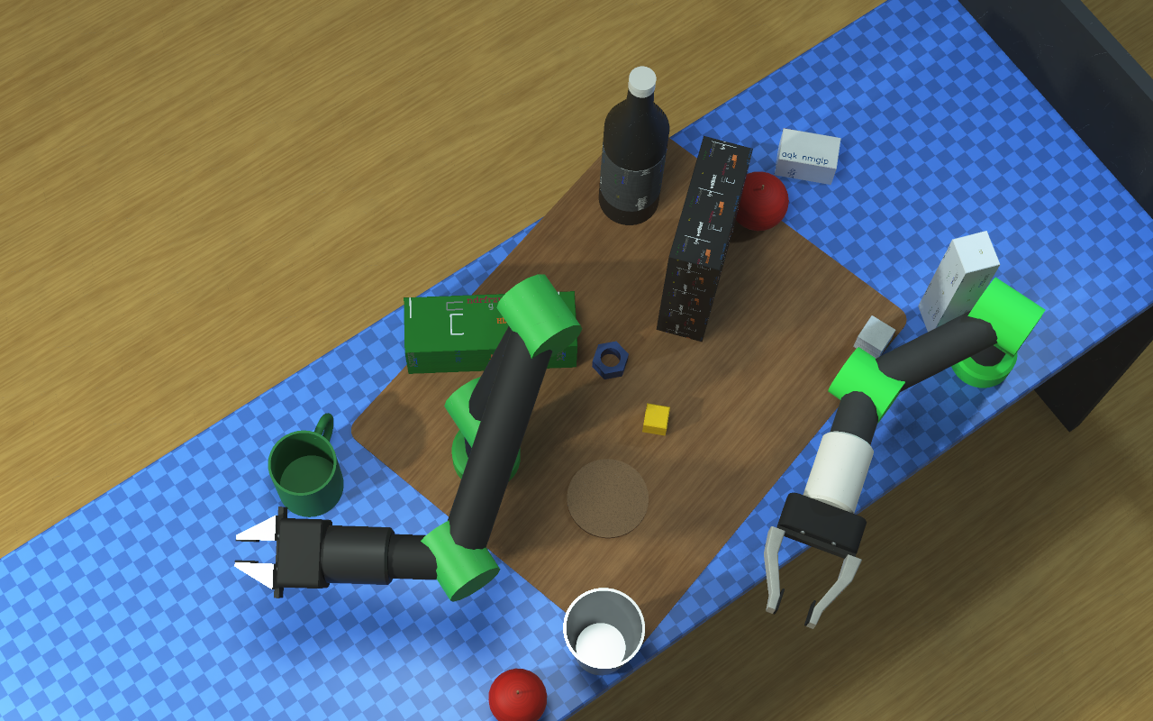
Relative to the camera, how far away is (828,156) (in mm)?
2286

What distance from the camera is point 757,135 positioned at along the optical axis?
7.697 ft

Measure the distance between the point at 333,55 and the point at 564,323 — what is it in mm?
1366

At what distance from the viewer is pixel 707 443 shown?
2.196m

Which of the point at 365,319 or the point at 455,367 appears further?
the point at 365,319

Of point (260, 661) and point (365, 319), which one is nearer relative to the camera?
point (260, 661)

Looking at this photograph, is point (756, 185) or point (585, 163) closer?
point (756, 185)

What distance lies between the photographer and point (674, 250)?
6.706ft

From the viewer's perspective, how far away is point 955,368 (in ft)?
7.299

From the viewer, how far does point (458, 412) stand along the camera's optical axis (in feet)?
6.630

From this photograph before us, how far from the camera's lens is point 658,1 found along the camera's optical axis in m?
3.117

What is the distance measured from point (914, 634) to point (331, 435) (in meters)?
1.031

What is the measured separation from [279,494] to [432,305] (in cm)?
28.4

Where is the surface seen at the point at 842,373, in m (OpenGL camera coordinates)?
(0.284, -0.014, -1.966)

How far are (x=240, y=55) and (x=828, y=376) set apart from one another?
1.309 m

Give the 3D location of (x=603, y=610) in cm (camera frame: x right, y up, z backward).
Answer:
(3.1, -28.2, -207.6)

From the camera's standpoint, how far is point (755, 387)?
7.292ft

